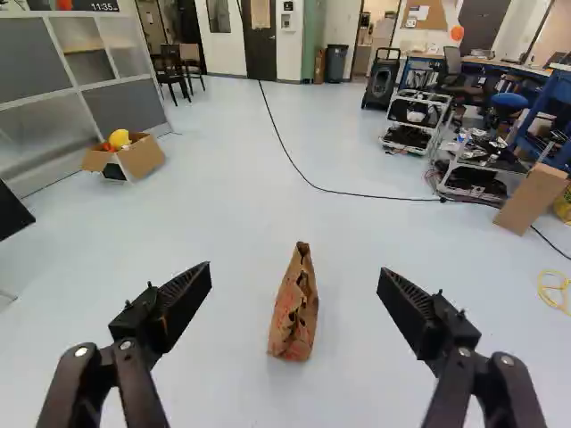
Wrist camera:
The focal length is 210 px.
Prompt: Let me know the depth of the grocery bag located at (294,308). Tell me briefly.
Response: The depth of the grocery bag located at (294,308) is 0.71 meters.

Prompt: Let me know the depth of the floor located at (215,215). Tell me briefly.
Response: The depth of the floor located at (215,215) is 1.58 meters.

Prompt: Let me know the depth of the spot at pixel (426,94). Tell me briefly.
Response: The depth of the spot at pixel (426,94) is 2.35 meters.

